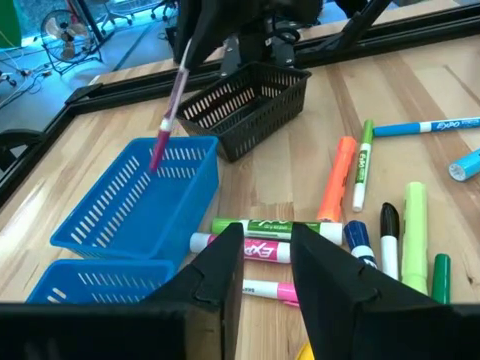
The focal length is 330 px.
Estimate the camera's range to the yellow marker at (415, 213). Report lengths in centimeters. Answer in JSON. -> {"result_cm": 26.2}
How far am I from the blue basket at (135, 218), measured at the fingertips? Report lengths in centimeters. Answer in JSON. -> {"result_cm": 28.0}
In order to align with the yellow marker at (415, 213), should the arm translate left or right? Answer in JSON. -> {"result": "right"}
